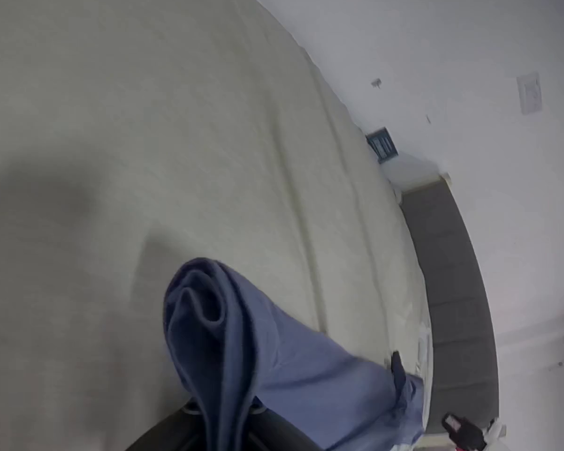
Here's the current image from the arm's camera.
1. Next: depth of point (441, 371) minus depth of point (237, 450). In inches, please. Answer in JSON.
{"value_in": 29.6}
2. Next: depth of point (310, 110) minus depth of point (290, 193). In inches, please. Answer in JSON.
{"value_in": 6.1}
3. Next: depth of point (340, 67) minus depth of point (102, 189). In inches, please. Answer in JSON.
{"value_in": 31.6}
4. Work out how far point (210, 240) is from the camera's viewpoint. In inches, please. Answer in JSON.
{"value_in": 6.2}
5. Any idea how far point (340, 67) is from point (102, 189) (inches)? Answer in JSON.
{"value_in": 41.1}
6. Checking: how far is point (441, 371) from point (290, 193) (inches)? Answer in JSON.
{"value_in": 39.1}
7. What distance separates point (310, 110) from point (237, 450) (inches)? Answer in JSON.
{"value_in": 17.3}
